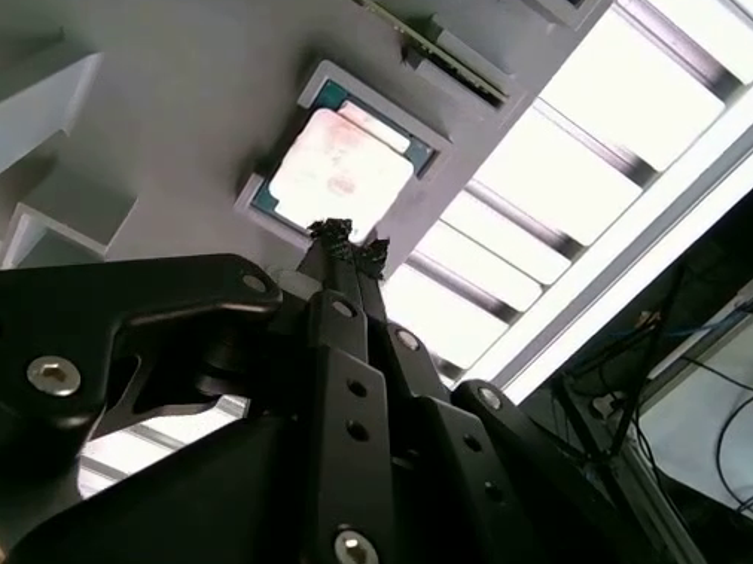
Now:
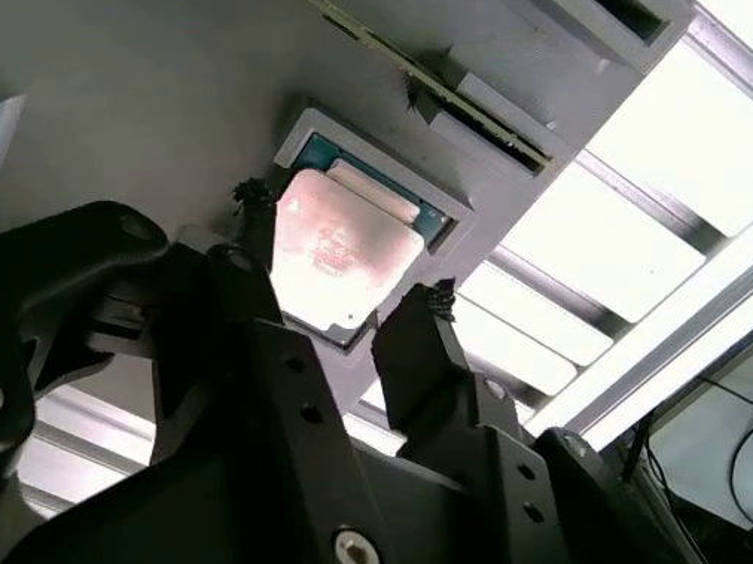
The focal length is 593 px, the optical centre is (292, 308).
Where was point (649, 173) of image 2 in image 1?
[593, 118]
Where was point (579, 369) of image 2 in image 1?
[544, 288]
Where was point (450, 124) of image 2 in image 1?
[431, 69]
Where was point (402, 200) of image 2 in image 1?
[396, 134]
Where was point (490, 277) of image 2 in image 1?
[467, 205]
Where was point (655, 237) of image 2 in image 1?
[601, 172]
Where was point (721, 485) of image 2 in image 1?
[708, 466]
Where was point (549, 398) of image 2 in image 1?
[520, 313]
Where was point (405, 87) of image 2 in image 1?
[399, 44]
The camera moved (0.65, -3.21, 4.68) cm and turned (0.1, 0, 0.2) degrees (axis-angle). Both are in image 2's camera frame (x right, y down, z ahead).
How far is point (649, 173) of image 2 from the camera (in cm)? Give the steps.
Same point in image 1: (593, 118)
Lens distortion: small
Corrected for the turn = (593, 118) rotated by (-0.1, 0, -0.2) degrees = (592, 118)
Parallax in x = 592 - 649 = -57 px
Pixels from centre = 592 - 292 = 300 px
Depth = (focal length * move right - pixels from centre * move ahead) / parallax = (593 * 0.65 - 300 * 4.68) / (-57) = (385.45 - 1404) / (-57) = -1018.55 / (-57) = 17.9 cm
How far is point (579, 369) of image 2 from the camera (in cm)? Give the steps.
Same point in image 1: (544, 288)
Lens distortion: small
Corrected for the turn = (544, 288) rotated by (-0.1, 0, -0.2) degrees = (544, 288)
Parallax in y = 288 - 369 = -81 px
Pixels from centre = 288 - 308 = -20 px
Depth = (focal length * move down - pixels from centre * move ahead) / parallax = (593 * (-3.21) - (-20) * 4.68) / (-81) = (-1903.53 - (-93.6)) / (-81) = -1809.93 / (-81) = 22.3 cm
